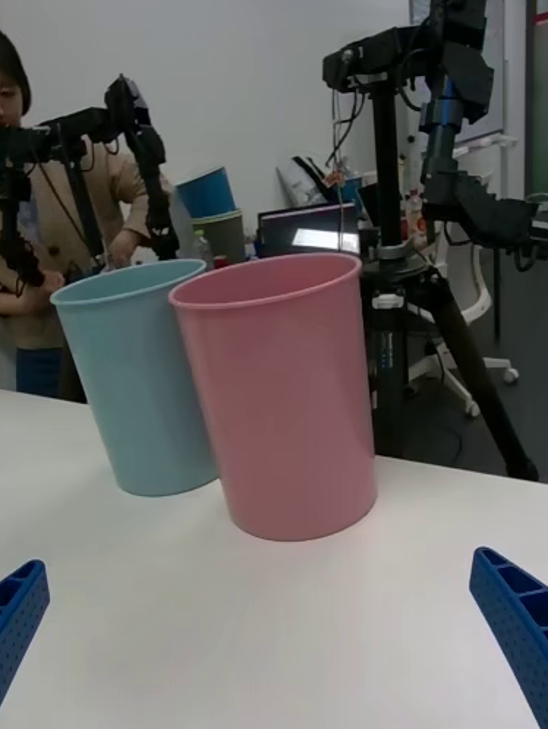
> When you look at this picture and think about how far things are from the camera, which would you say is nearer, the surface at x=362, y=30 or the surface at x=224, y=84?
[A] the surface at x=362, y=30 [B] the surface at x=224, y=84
B
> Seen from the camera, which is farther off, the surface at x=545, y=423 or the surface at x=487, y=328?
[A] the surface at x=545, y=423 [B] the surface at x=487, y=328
B
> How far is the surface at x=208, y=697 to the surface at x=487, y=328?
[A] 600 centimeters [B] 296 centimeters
B
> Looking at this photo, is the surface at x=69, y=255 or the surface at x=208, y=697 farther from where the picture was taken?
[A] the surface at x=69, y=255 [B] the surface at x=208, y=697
A
